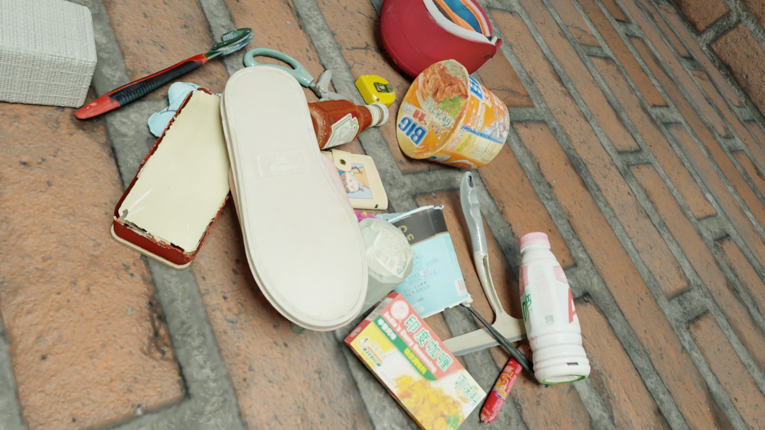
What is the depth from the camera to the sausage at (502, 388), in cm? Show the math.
Edge pixels: (526, 344), (483, 423)
True size parallel to the image plane ≈ 11.5 cm
Size in the image = √((526 − 483)² + (423 − 344)²) = 90 px
Focal length ≈ 550 px
Depth = focal length × true size ÷ size in the image = 550 × 11.5 ÷ 90 = 70.3 cm
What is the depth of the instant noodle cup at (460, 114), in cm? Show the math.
Edge pixels: (396, 116), (509, 116)
True size parallel to the image plane ≈ 17.0 cm
Size in the image = 509 − 396 = 113 px
Depth = focal length × true size ÷ size in the image = 550 × 17.0 ÷ 113 = 82.7 cm
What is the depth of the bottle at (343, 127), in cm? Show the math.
Edge pixels: (313, 127), (387, 109)
True size parallel to the image plane ≈ 10.1 cm
Size in the image = √((387 − 313)² + (127 − 109)²) = 76 px
Depth = focal length × true size ÷ size in the image = 550 × 10.1 ÷ 76 = 73.1 cm
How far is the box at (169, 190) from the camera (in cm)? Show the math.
Edge pixels: (220, 97), (132, 249)
True size parallel to the image plane ≈ 17.5 cm
Size in the image = √((220 − 132)² + (249 − 97)²) = 176 px
Depth = focal length × true size ÷ size in the image = 550 × 17.5 ÷ 176 = 54.7 cm
